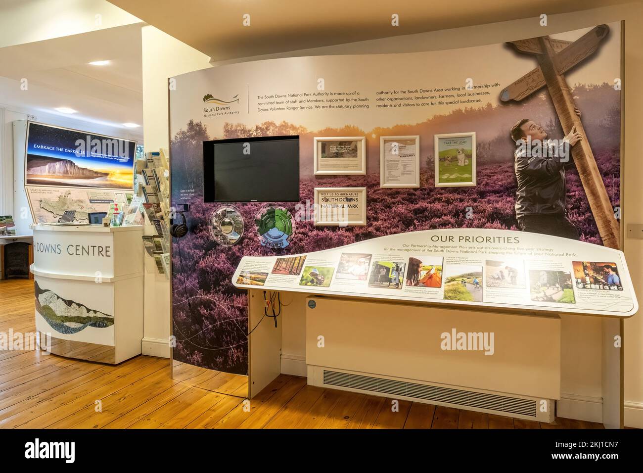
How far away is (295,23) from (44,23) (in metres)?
2.72

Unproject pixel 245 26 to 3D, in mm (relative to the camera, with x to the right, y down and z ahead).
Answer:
(-542, -1490, 2795)

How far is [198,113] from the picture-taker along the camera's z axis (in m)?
3.05

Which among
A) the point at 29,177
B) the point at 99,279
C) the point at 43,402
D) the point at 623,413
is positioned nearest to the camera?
the point at 623,413

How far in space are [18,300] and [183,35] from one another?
5.01 meters

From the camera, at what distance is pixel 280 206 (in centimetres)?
291

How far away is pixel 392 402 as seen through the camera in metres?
2.79

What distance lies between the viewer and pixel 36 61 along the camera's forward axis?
14.2 ft

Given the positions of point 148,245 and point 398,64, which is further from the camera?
point 148,245

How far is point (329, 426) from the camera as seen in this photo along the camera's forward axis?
2.51 m

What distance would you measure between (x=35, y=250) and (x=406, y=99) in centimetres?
377

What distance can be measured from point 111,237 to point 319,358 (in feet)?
6.82

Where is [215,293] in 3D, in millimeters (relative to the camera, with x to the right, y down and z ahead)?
(-819, 443, 3055)

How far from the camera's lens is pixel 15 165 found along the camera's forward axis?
7430 millimetres

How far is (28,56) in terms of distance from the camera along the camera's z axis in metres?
4.19

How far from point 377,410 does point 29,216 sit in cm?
800

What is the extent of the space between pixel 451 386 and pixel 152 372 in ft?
7.91

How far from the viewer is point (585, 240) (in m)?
2.35

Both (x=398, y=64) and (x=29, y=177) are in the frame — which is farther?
(x=29, y=177)

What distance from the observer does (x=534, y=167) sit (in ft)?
8.00

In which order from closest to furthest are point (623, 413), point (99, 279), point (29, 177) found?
point (623, 413), point (99, 279), point (29, 177)
